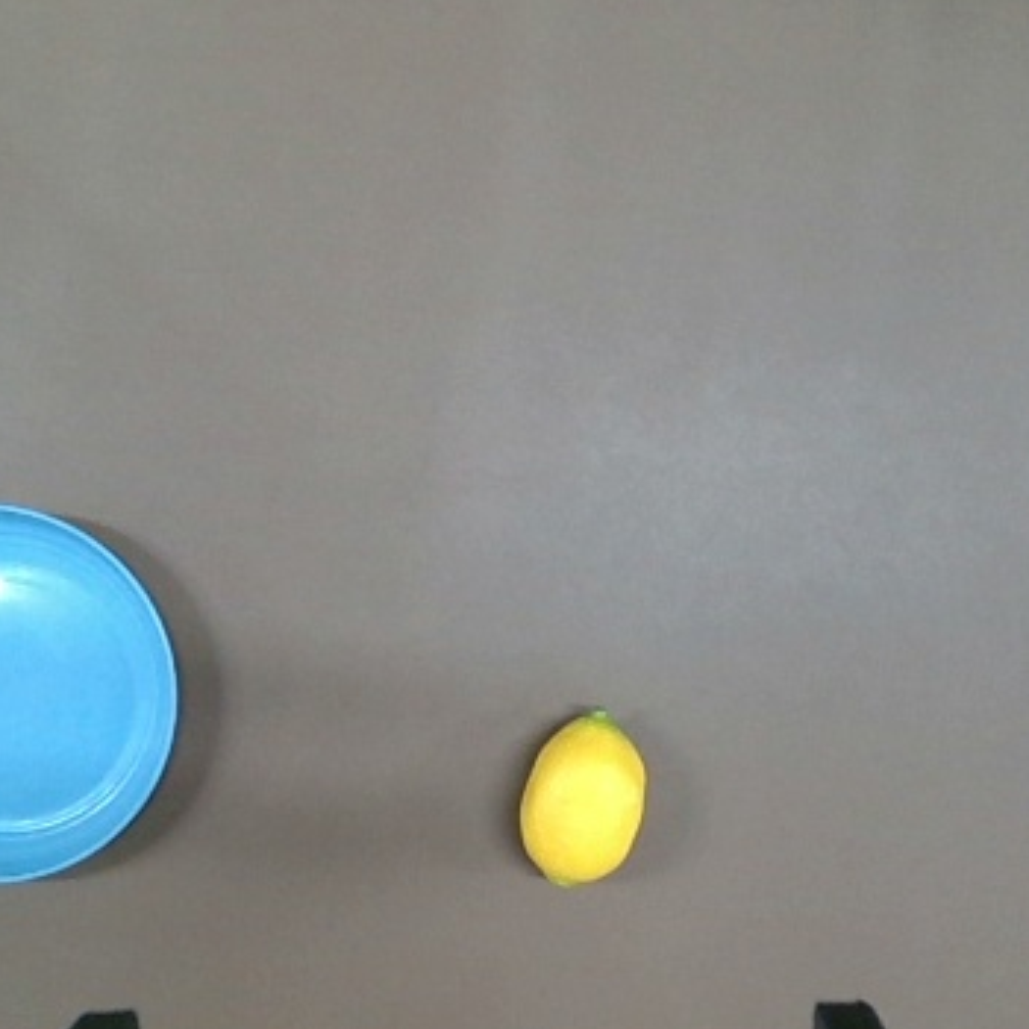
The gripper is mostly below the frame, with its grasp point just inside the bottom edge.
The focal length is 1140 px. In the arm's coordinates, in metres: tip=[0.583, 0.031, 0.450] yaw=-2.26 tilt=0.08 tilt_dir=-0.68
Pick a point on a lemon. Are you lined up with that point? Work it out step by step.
Lemon: pixel (586, 792)
Where the gripper would land: (530, 690)
Gap right in the picture: about 0.028 m
Gap up in the picture: about -0.044 m
Picture right, in the arm's axes = (cos(yaw), sin(yaw)) = (cos(-2.26), sin(-2.26)) = (-0.636, -0.772)
Picture up, in the arm's axes = (-sin(yaw), cos(yaw)) = (0.772, -0.636)
Move = gap right * picture right + gap up * picture up = 0.028 * (-0.636, -0.772) + (-0.044) * (0.772, -0.636) = (-0.052, 0.006) m
Goal = tip + move = (0.583, 0.031) + (-0.052, 0.006) = (0.531, 0.037) m
Length of the move = sqrt((-0.052)^2 + 0.006^2) = 0.052 m
Lined up (within 0.02 m)? 0.052 >= 0.02, so no
